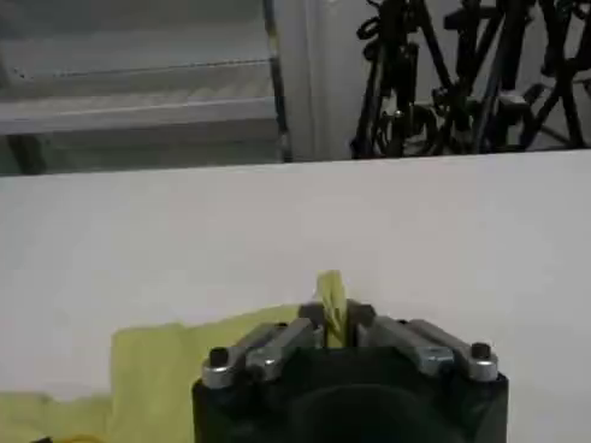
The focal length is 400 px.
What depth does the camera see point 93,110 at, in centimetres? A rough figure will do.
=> 92
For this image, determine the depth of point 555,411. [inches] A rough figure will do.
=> 6
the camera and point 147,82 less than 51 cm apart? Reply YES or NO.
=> NO
